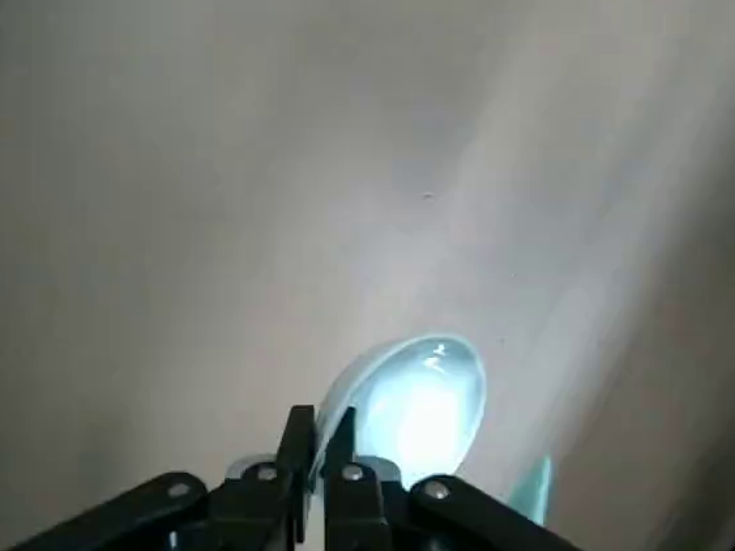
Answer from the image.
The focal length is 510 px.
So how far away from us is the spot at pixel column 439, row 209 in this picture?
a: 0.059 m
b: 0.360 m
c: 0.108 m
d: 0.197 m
b
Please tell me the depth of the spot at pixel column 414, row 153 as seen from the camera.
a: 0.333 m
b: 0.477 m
a
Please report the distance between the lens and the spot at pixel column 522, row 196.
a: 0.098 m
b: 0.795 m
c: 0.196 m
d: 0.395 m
d
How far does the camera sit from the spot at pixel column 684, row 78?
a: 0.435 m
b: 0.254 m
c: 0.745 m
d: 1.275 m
a
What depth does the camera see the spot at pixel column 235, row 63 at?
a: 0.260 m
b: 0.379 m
a
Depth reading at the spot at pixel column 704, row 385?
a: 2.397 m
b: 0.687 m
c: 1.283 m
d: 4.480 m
b
